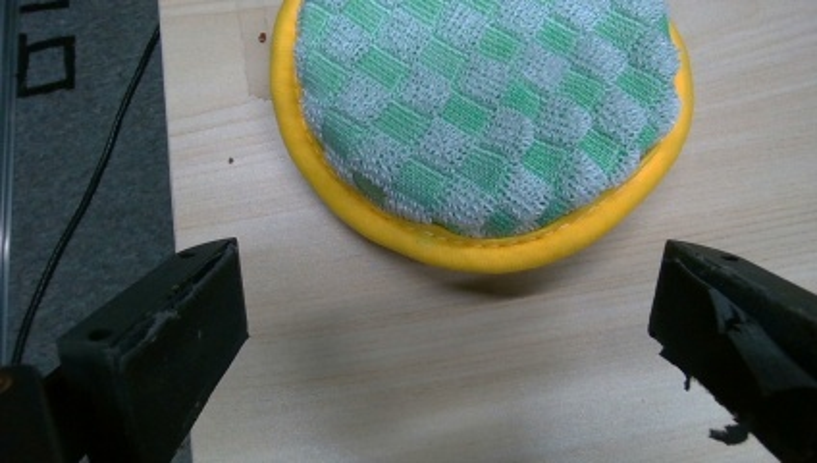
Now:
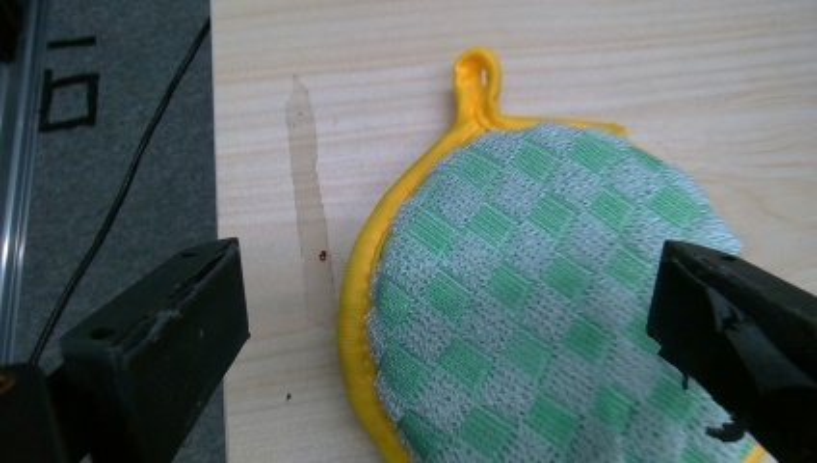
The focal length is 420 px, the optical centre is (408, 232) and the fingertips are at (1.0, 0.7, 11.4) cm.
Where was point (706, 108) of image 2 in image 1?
out of view
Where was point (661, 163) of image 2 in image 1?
out of view
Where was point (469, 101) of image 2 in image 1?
out of view
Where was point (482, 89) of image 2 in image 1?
out of view
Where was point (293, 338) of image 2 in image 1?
[234, 111]
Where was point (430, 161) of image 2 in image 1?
out of view
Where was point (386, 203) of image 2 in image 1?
out of view
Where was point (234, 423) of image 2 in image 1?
[178, 185]
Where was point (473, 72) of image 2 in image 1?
out of view
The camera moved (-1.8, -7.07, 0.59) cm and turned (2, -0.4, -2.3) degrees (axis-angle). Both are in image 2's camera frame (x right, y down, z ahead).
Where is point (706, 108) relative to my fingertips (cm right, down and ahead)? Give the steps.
Same point in image 1: out of view, so can't triangulate
Depth by eye ≈ 15.2 cm
Right of the camera = (x − centre x) × depth / focal length = (706 − 408) × 15.2 / 420 = 10.8 cm
Down from the camera = (y − centre y) × depth / focal length = (108 − 232) × 15.2 / 420 = -4.5 cm
Offset = (right, down, depth) − fingertips = (10.8, -4.5, 15.2) − (1.0, 0.7, 11.4) = (9.8, -5.2, 3.8) cm
Between the fingers? no
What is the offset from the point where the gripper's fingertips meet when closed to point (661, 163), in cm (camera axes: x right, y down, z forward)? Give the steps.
Same point in image 1: out of view, so can't triangulate
Depth by eye ≈ 11.9 cm
Right of the camera = (x − centre x) × depth / focal length = (661 − 408) × 11.9 / 420 = 7.2 cm
Down from the camera = (y − centre y) × depth / focal length = (163 − 232) × 11.9 / 420 = -2.0 cm
Offset = (right, down, depth) − fingertips = (7.2, -2.0, 11.9) − (1.0, 0.7, 11.4) = (6.2, -2.7, 0.5) cm
Between the fingers? no
